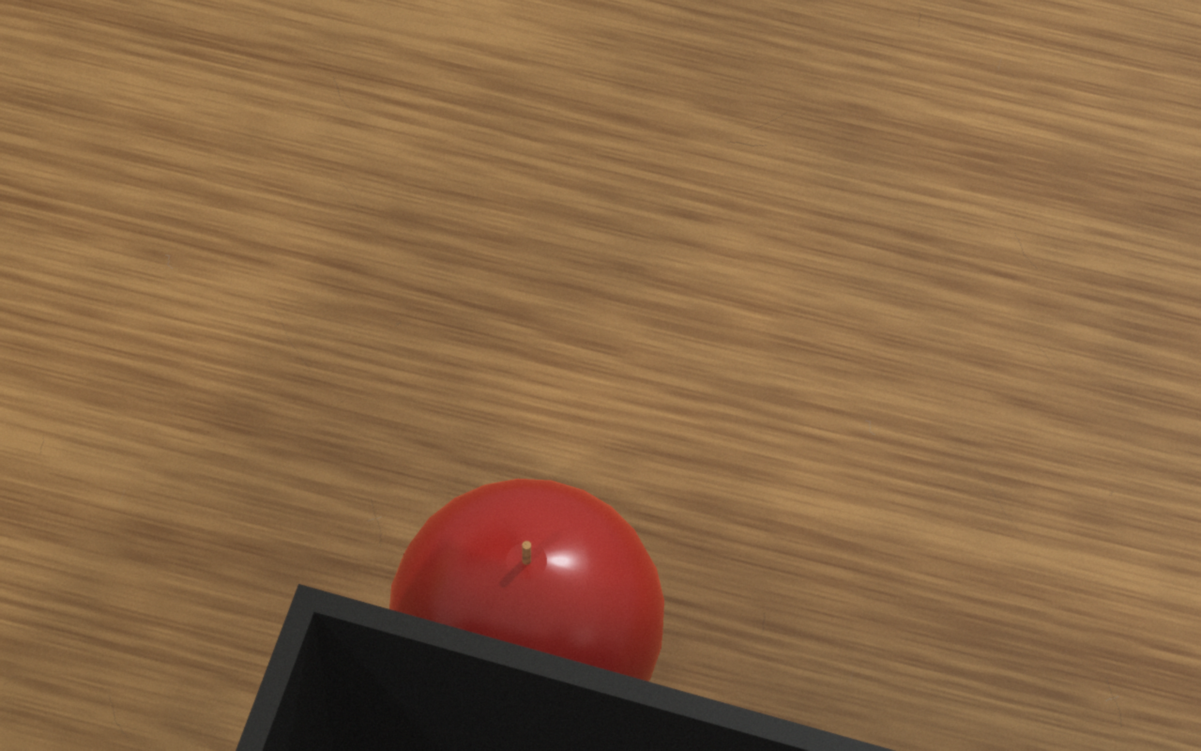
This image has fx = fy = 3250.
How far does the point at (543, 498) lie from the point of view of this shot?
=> 93.7 centimeters
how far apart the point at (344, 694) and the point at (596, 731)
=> 7.6 centimeters
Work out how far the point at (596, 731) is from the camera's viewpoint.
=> 87.6 centimeters
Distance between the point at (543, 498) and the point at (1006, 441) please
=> 17.1 centimeters
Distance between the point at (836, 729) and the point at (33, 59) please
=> 35.5 centimeters
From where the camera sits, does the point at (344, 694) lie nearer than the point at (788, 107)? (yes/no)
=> yes
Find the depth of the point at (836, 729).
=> 97.8 centimeters
